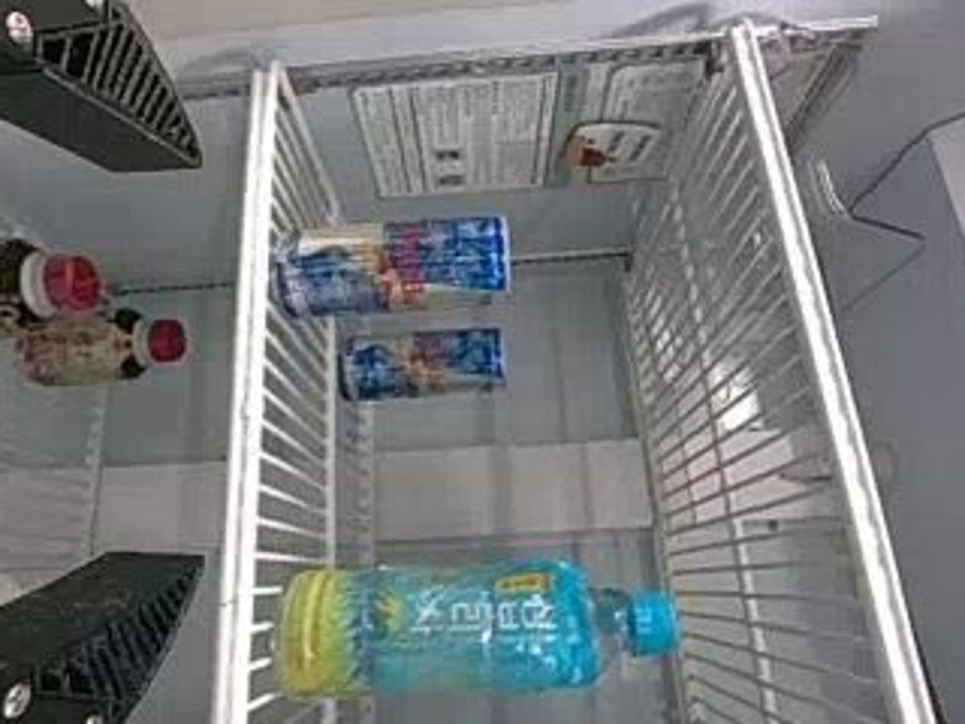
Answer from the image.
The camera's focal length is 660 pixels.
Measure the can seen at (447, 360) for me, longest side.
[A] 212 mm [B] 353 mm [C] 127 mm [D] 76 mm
C
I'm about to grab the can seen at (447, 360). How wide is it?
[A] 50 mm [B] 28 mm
A
